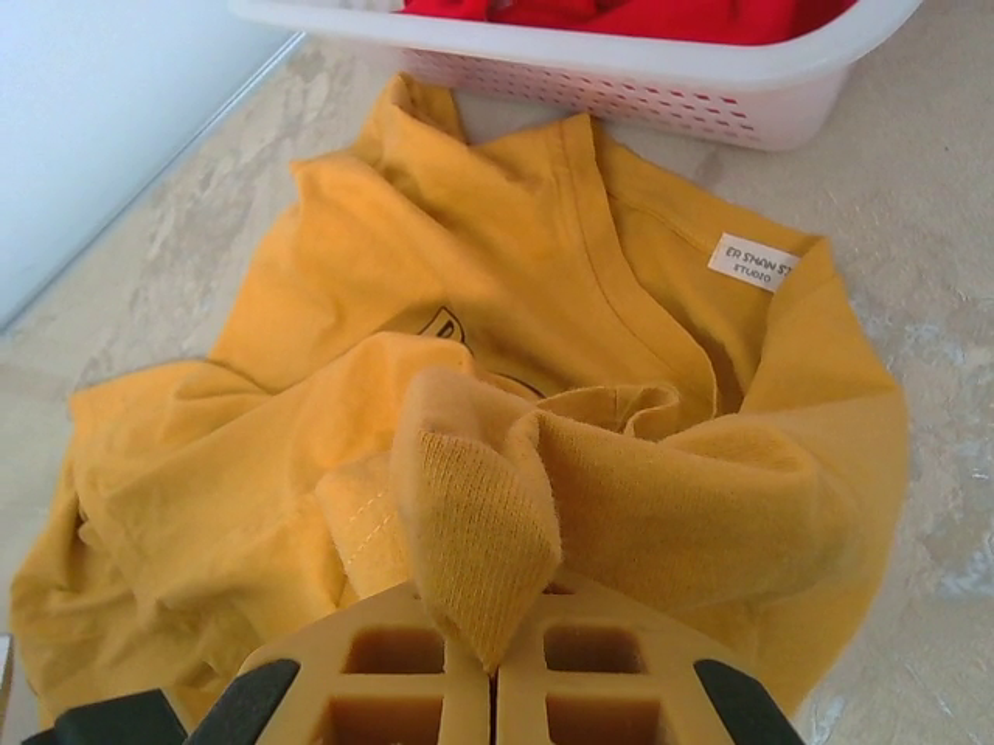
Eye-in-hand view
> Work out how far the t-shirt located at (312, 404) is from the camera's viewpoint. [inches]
around 13.0 in
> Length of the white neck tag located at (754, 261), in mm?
around 31 mm
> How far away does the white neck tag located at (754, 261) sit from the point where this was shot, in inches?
around 10.3 in
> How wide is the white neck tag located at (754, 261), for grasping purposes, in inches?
around 0.7 in
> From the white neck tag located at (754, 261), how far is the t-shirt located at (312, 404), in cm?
around 22.9 cm
